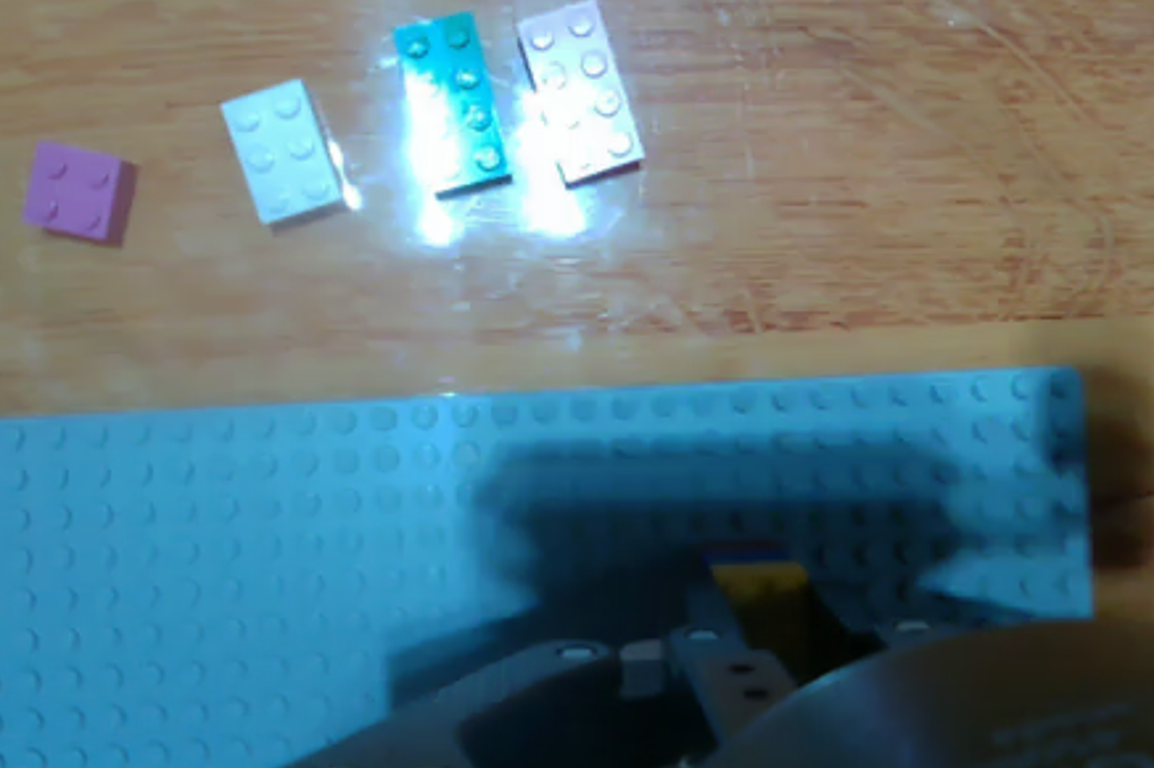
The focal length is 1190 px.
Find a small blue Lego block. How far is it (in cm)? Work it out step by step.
Location: (458, 159)
Opposite edges: (429, 22), (464, 187)
Span in pixels = √((464 − 429)² + (187 − 22)²) = 169 px
Physical span ≈ 3.2 cm
Distance from the camera = focal length × physical span ÷ span in pixels = 1190 × 3.2 ÷ 169 = 22.5 cm
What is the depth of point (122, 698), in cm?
23.4
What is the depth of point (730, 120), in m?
0.240
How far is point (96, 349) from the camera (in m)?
0.237
